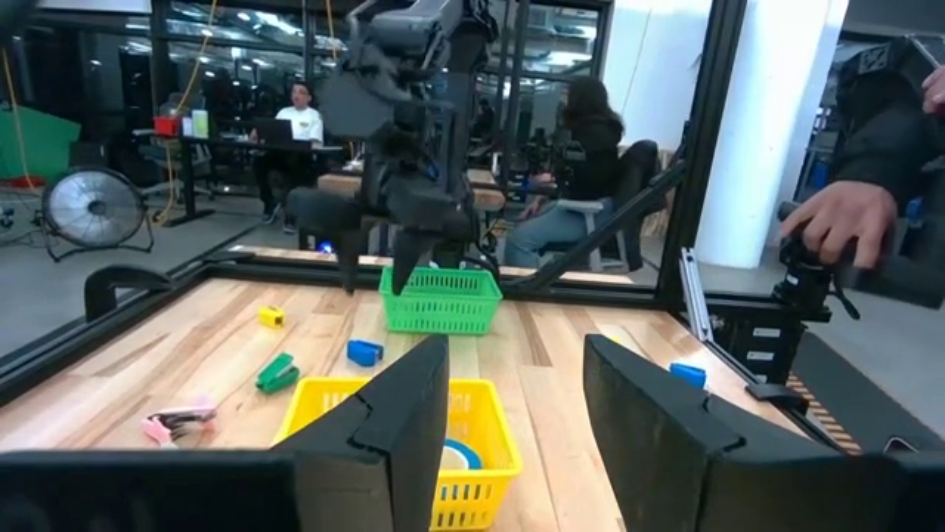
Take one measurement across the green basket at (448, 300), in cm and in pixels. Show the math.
Real size ≈ 14.3 cm
Edge pixels: (382, 298), (497, 303)
Size in the image = sqrt((497 - 382)^2 + (303 - 298)^2) = 115 px
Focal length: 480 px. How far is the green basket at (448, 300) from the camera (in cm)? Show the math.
Depth = focal length * real size / size in the image = 480 * 14.3 / 115 = 59.7 cm
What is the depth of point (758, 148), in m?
3.43
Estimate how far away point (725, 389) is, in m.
0.55
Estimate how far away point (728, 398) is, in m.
0.53
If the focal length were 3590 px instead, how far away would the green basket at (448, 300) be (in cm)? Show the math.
Depth = focal length * real size / size in the image = 3590 * 14.3 / 115 = 446.4 cm
